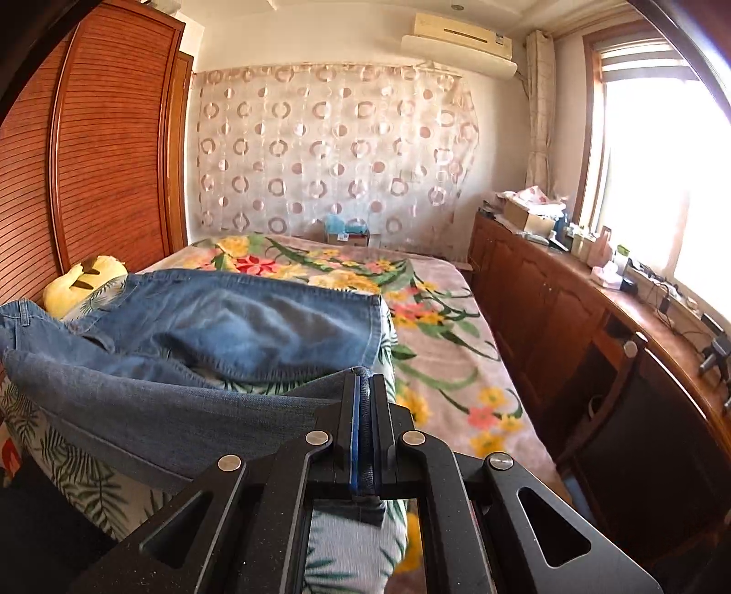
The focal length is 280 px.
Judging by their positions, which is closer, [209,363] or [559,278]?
[209,363]

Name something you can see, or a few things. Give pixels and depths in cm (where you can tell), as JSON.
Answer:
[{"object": "bed", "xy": [448, 347], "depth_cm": 88.6}, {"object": "wooden cabinet", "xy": [571, 320], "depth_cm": 110.8}, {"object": "jeans", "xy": [256, 329]}]

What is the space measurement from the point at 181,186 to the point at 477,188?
2409mm

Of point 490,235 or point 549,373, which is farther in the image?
point 490,235

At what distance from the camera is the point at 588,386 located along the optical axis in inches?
41.20

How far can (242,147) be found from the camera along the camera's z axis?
6.320 ft

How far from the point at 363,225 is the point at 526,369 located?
152.2 cm

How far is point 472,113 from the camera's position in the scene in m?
1.798

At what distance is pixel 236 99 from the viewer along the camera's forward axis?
173.1cm

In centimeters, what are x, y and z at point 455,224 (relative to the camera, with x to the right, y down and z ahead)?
(73.1, -74.6, 220.1)

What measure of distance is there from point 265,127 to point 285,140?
8.13 inches

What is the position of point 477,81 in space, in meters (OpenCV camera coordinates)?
(0.894, -1.850, 1.663)

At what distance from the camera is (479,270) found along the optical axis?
2.069 m

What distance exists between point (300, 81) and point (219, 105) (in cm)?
68.2

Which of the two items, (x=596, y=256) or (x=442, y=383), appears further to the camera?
(x=596, y=256)

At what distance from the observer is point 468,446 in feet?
1.874

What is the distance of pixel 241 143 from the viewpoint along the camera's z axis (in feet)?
6.268

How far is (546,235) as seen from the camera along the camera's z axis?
5.208 ft
